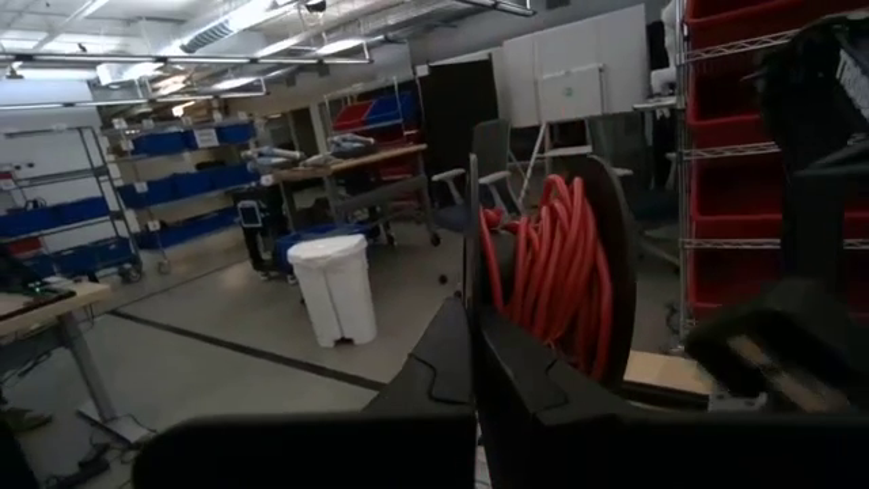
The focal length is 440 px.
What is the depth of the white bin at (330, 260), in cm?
256.7
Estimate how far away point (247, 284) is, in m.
4.061
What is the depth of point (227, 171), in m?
5.141
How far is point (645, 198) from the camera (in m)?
2.891
